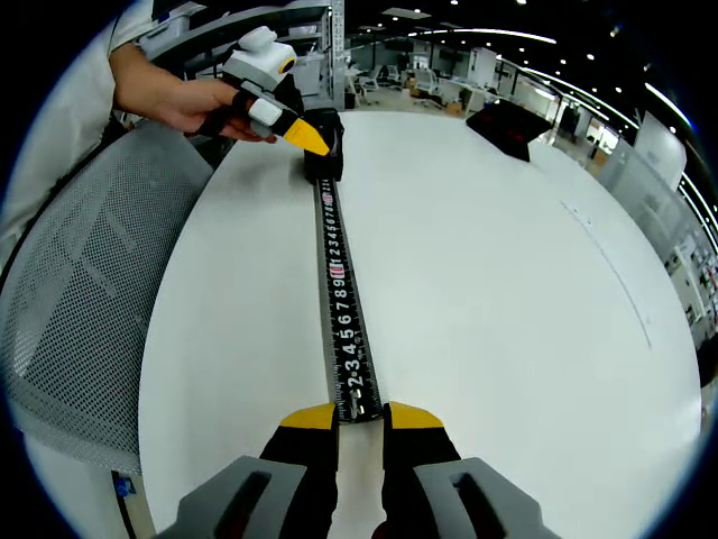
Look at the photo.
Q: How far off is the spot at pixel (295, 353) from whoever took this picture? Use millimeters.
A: Roughly 144 mm.
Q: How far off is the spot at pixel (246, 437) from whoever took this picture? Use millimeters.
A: Roughly 110 mm.
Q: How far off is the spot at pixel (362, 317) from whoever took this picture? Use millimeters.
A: Roughly 156 mm.
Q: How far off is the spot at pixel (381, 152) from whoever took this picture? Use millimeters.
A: Roughly 314 mm.
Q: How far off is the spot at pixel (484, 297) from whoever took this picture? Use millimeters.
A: Roughly 171 mm.
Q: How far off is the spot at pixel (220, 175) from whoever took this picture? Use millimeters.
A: Roughly 289 mm.
